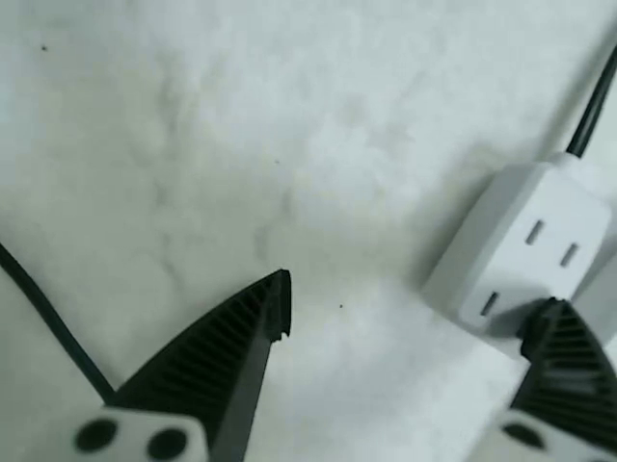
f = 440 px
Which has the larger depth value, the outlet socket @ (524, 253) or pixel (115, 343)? pixel (115, 343)
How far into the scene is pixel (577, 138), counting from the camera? 12.8 cm
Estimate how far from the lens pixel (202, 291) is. 13.7 cm
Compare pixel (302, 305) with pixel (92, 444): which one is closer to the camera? pixel (92, 444)
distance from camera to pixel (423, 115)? 13.0 cm
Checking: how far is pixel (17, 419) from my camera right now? 14.2 cm
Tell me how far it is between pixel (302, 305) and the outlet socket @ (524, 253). 6.5 cm
